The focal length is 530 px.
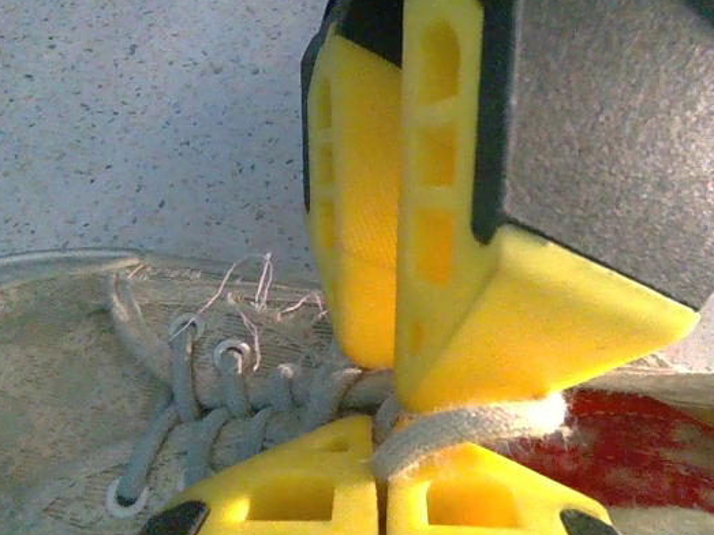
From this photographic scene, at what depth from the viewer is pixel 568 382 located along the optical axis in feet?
0.23

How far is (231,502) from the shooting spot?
6.6cm

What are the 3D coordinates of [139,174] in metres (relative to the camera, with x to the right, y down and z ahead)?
(-0.088, -0.038, 0.217)

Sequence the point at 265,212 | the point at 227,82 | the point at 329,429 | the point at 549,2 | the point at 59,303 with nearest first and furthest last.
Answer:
the point at 549,2 < the point at 329,429 < the point at 59,303 < the point at 265,212 < the point at 227,82

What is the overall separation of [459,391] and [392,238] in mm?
37

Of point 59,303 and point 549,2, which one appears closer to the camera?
point 549,2

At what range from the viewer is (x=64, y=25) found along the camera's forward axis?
25.8 cm

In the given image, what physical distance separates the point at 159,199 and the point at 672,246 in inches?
7.49

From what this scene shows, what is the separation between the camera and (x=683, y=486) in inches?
4.80

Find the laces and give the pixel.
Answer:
(474, 422)

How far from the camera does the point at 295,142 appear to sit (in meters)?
0.22

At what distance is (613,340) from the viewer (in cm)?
6.3

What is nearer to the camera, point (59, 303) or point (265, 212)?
point (59, 303)

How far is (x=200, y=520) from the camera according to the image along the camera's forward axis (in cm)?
6.2

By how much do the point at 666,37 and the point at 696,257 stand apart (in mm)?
26

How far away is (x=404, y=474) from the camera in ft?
0.23

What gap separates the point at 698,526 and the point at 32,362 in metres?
0.16

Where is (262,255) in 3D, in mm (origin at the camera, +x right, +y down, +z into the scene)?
(-35, -4, 198)
